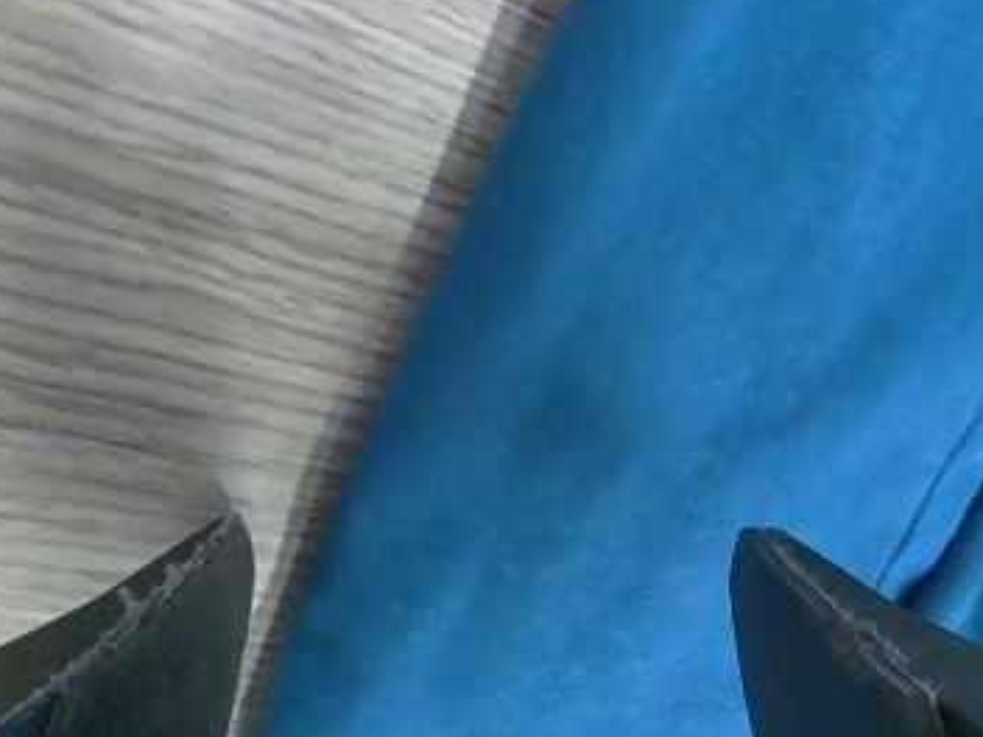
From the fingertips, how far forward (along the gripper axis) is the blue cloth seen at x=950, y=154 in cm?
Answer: About 5.7 centimeters.
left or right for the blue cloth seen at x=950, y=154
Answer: Right.
